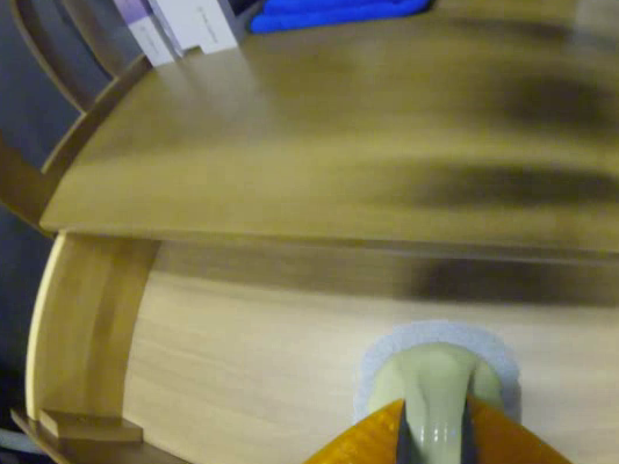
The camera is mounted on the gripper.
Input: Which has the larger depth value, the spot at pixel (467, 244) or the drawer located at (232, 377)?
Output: The drawer located at (232, 377).
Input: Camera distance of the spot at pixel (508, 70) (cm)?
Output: About 17.3 centimeters.
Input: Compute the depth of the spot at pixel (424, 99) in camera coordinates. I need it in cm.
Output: About 17.6 centimeters.
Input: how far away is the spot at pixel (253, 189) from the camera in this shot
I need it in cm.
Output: About 17.9 centimeters.
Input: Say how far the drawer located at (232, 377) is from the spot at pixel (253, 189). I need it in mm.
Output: About 154 millimeters.
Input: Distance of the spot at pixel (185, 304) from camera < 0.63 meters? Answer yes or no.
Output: Yes.
